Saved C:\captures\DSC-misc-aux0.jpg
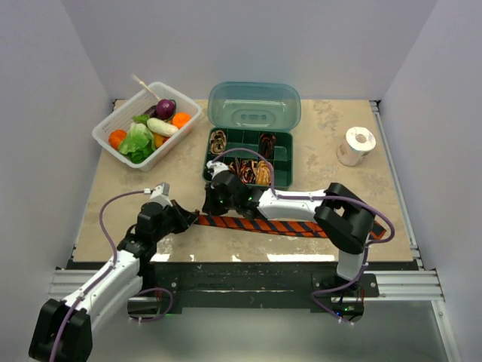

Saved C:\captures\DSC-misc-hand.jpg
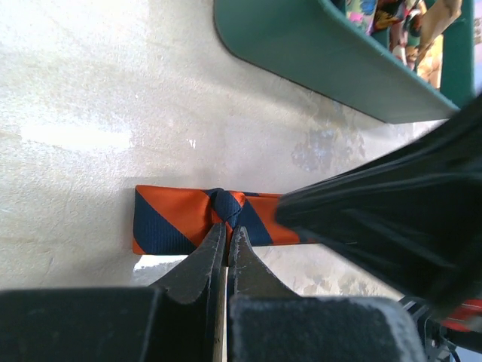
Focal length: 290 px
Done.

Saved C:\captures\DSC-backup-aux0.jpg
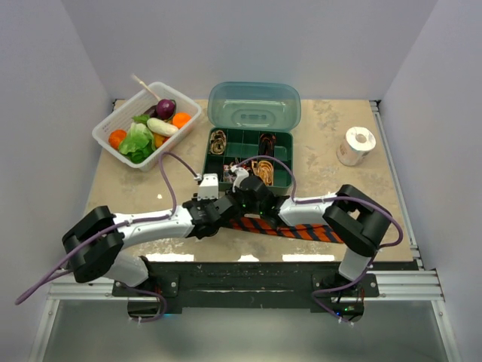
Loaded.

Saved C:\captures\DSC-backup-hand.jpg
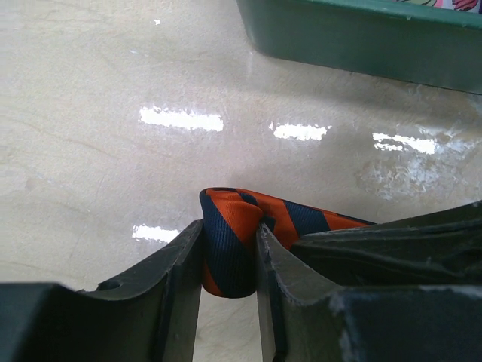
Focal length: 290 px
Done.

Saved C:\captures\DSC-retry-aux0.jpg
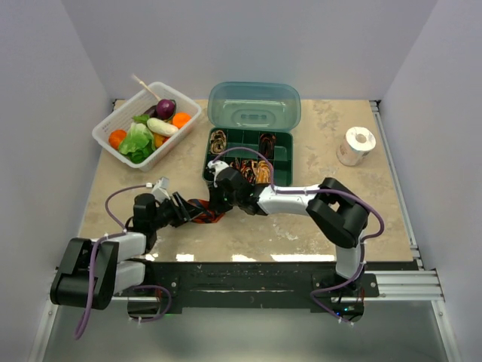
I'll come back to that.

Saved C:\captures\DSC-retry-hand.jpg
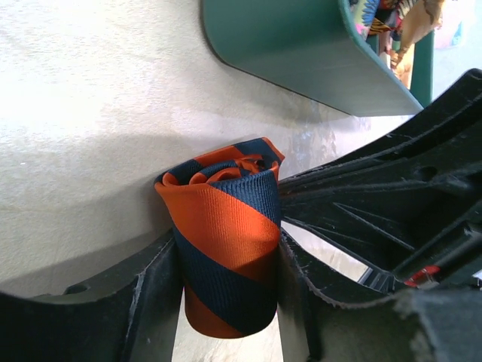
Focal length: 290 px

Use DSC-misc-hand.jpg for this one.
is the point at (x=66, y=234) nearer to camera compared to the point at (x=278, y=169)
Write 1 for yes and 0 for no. 1
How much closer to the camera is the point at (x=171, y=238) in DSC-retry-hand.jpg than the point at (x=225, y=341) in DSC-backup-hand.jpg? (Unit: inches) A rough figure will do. 3 in
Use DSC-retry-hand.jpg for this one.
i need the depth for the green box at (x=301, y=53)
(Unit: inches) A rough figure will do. approximately 6 in
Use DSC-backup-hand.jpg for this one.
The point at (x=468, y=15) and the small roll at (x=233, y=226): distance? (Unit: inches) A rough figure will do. approximately 4 in
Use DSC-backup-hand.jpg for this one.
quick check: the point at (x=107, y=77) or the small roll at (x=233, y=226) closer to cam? the small roll at (x=233, y=226)
